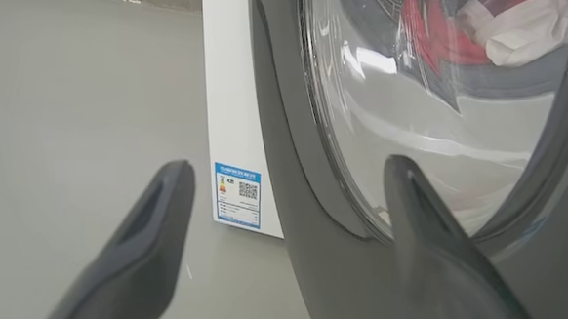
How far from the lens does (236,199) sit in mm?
715

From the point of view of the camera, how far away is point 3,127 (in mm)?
976

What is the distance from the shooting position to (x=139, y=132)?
97.4 cm

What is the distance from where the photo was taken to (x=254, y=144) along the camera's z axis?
25.16 inches

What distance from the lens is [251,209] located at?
718 mm

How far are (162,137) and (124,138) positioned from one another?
0.240ft

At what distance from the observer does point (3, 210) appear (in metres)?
0.803

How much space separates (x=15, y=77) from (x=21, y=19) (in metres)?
0.346

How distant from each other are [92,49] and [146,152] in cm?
47.8

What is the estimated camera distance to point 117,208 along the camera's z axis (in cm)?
81.3

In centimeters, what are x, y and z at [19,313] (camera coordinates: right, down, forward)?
(-35.2, 20.6, 65.6)

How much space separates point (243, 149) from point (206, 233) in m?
0.193

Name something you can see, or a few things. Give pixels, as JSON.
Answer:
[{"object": "glass", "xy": [500, 26]}]

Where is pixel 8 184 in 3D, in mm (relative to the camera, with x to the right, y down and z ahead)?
(-480, 45, 847)

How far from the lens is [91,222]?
0.784m
